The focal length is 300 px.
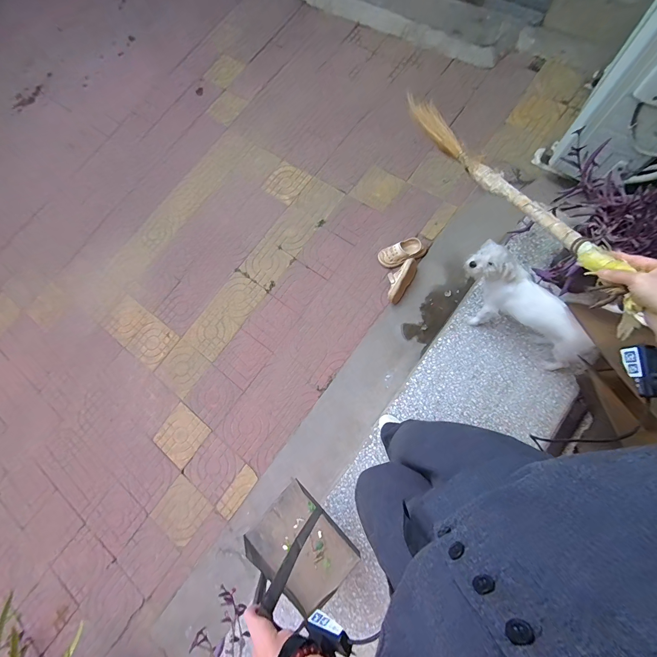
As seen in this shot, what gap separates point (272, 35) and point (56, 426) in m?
2.893

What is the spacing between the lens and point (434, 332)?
1477 mm

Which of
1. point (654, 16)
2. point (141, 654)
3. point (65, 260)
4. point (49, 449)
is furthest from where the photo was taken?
point (65, 260)

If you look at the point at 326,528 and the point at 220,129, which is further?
the point at 220,129

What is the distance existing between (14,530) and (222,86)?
9.622 feet

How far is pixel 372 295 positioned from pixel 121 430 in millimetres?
1533

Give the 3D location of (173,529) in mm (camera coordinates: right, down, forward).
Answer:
(-739, 961, 1429)

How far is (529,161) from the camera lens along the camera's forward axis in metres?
1.613

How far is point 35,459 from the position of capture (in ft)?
5.324

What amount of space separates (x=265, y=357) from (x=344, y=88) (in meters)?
1.831

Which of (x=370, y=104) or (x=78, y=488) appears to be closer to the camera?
(x=78, y=488)

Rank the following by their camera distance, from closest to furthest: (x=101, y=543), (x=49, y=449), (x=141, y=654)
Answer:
1. (x=141, y=654)
2. (x=101, y=543)
3. (x=49, y=449)

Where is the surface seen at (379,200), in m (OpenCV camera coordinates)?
(0.295, -0.736, 1.725)

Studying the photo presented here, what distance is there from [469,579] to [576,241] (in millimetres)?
520

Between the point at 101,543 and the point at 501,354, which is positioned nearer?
the point at 501,354

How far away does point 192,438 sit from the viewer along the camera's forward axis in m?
1.532

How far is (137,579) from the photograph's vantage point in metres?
1.398

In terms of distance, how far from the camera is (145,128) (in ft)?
6.672

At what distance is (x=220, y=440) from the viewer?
4.933 ft

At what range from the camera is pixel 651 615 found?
156 mm

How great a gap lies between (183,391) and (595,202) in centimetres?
193.4

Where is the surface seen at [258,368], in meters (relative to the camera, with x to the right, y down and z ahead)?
(-0.374, 0.214, 1.592)

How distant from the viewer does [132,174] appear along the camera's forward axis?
1.990 meters
